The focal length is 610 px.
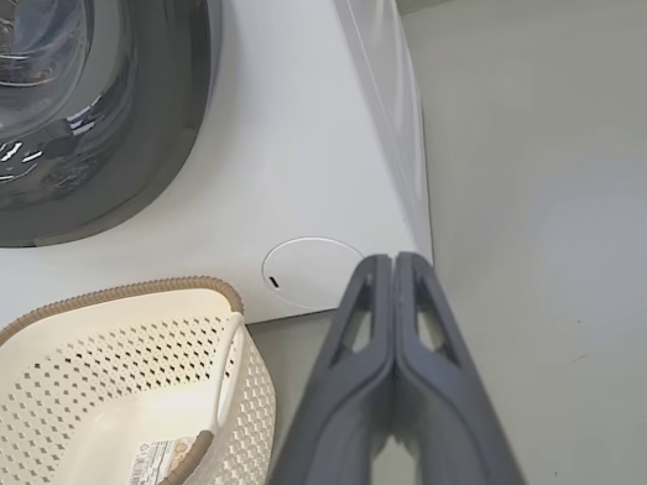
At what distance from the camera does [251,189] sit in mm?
529

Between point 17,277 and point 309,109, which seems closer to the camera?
point 309,109

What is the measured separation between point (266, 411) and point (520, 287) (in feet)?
0.875

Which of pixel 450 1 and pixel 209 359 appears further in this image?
pixel 450 1

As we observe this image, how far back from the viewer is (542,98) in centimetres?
79.7

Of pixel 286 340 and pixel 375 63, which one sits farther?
pixel 286 340

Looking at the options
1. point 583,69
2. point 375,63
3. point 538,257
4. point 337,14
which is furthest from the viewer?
point 583,69

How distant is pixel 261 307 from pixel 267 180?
0.175 metres

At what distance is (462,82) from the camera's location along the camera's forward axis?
0.891 metres

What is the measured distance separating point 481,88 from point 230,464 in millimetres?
628

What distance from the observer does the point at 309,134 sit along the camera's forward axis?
48.1 cm

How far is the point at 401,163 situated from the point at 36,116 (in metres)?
0.309

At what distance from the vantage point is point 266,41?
0.427 metres

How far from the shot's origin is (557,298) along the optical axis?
56.9 cm

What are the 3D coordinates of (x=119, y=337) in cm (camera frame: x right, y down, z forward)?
(-20.2, 9.3, 63.6)

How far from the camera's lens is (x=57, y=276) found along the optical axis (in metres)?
0.632

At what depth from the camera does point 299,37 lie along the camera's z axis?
42.1cm

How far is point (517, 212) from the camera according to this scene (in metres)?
0.666

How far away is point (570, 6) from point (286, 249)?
704mm

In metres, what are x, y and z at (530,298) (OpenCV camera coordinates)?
(0.200, 0.055, 0.581)

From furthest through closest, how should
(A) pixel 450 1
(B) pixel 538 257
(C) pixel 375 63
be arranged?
1. (A) pixel 450 1
2. (B) pixel 538 257
3. (C) pixel 375 63

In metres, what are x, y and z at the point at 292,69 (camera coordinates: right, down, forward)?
(-0.022, -0.127, 0.441)

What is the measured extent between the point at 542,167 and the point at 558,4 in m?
0.436
